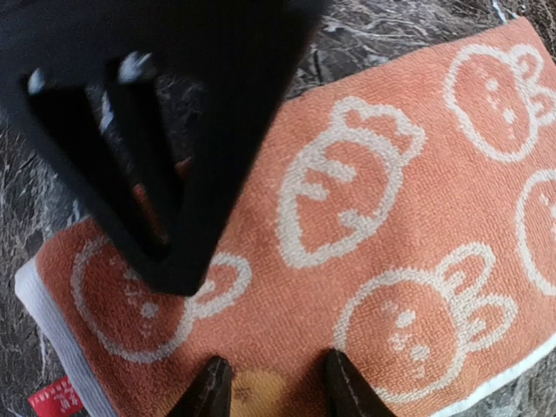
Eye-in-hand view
In photo terms, if a rope tied to the red tag at pixel (58,400) is pulled rightwards, does the red tag at pixel (58,400) move away from the centre or toward the centre? toward the centre
To hold on to the part of the orange towel at pixel (388,238) with a single half-width crop, which side should I cut away, left or right? left
If this photo were rotated 90 degrees clockwise, would the orange towel at pixel (388,238) end up nearer the bottom or top? bottom
